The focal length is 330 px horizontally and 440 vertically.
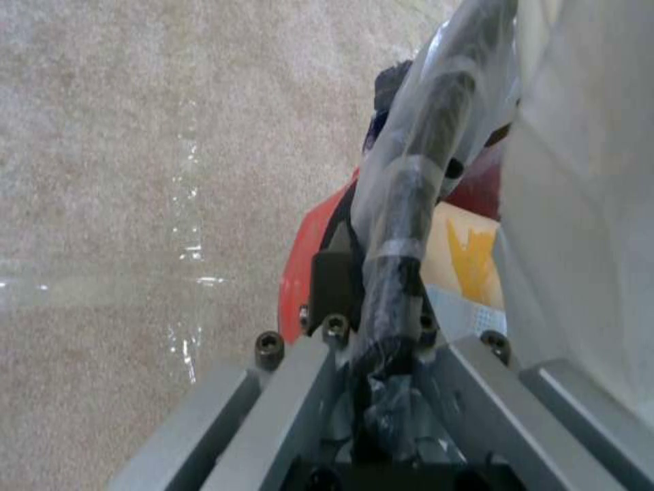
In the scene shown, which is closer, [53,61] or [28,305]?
[28,305]

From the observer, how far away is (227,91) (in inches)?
19.58

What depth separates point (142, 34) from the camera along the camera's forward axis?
1.510 feet

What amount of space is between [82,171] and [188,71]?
179 mm

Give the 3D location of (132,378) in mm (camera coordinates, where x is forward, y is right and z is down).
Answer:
(340, -199, 103)

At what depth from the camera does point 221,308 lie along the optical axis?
398 mm

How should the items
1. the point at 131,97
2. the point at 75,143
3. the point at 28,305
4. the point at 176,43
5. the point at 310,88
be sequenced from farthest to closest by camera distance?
the point at 310,88 > the point at 176,43 > the point at 131,97 > the point at 75,143 > the point at 28,305

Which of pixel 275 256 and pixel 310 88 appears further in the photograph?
pixel 310 88

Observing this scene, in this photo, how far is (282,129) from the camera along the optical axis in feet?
1.709

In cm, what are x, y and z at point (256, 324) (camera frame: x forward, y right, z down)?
(41.0, -8.6, 7.4)

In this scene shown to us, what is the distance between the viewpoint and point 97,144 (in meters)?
0.390

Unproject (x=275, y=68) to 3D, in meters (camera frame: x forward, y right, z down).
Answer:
(0.556, -0.085, -0.221)

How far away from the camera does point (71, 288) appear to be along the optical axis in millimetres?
338

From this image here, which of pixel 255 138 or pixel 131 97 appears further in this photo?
pixel 255 138

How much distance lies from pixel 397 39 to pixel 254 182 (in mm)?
516

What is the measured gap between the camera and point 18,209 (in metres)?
0.337

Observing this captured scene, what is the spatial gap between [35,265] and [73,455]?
0.145m

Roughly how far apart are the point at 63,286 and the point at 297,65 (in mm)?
425

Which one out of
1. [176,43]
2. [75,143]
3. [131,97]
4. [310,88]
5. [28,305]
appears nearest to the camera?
[28,305]

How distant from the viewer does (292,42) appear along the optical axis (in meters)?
0.597

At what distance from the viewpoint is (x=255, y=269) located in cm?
43.2

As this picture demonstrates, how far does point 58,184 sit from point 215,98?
0.211 m

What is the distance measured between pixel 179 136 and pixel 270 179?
128mm
